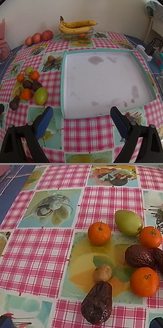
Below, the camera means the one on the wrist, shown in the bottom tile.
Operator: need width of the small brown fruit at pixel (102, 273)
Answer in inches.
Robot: 1.0 in
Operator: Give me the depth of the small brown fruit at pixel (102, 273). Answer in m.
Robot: 0.208 m
